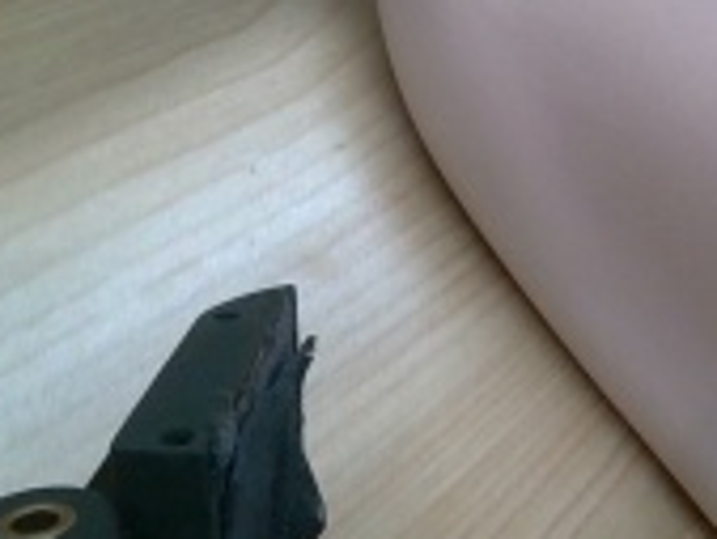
1. Need depth of point (256,261) from the camera. (in mm) Leave out the unit.
173
2. Estimate the distance between the camera and point (116,468). (in mm) Leave out the unit.
74
3. In this image, is point (642,87) over 80mm away from the camera? Reply YES or NO.
YES
4. If I drew a straight line from point (464,112) to point (205,519), how long would it be? (in mm) Leave out the unit.
120
5. how far between point (307,142) and point (642,87)
(in mm) Leave out the unit.
66
6. Distance of point (205,519) from the lens? (in mm) Leave out the unit.
74
7. Point (307,142) further away than point (646,214)? Reply YES or NO.
YES
8. the depth at point (464,112)? (in mm) Leave out the unit.
178
